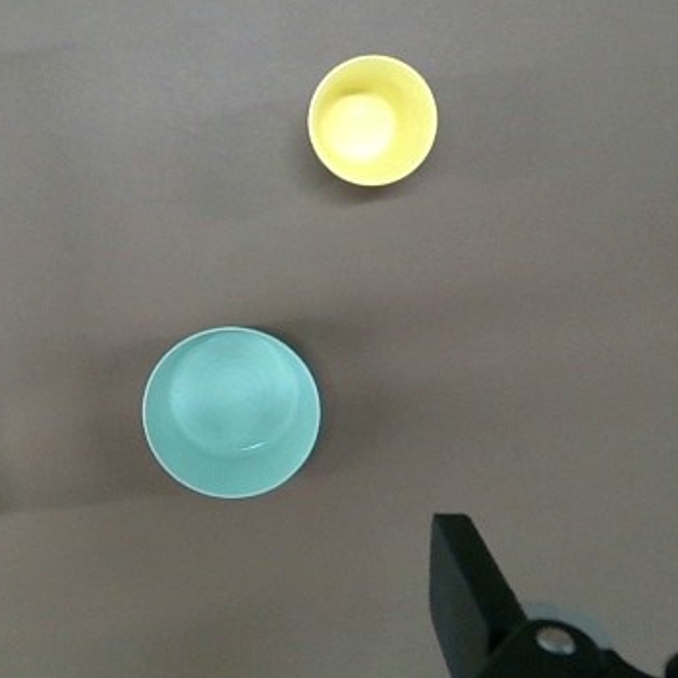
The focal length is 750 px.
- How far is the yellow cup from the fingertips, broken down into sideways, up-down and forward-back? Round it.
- right: 3 inches / up: 5 inches / forward: 15 inches
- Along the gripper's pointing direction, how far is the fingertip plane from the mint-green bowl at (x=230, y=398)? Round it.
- 15 inches
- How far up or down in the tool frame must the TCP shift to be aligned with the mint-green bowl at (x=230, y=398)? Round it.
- down: 3 inches
